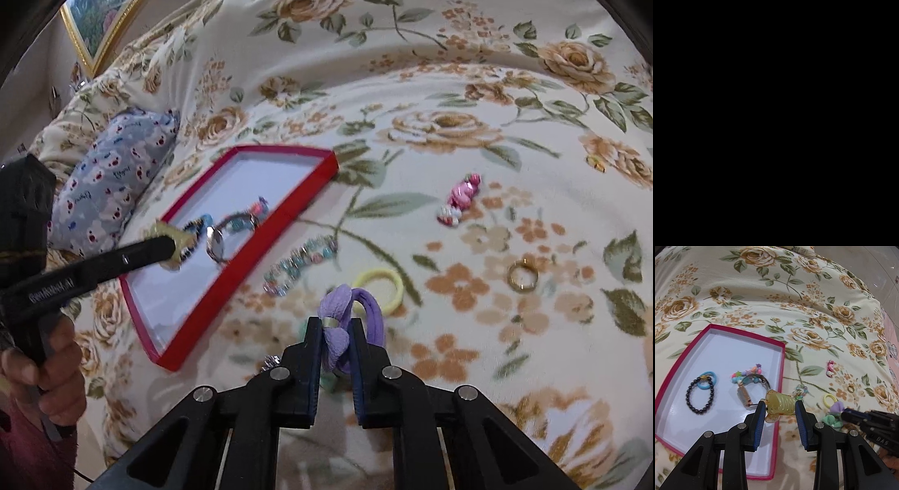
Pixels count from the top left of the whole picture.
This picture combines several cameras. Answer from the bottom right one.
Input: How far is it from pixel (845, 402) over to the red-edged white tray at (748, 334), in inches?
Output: 11.7 inches
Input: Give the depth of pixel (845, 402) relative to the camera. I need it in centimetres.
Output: 24.1 centimetres
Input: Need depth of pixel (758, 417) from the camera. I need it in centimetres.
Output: 8.9 centimetres
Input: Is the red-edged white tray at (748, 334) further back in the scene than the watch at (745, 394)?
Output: yes
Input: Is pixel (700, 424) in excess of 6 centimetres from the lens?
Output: yes
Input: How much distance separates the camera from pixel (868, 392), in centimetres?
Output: 28.7 centimetres
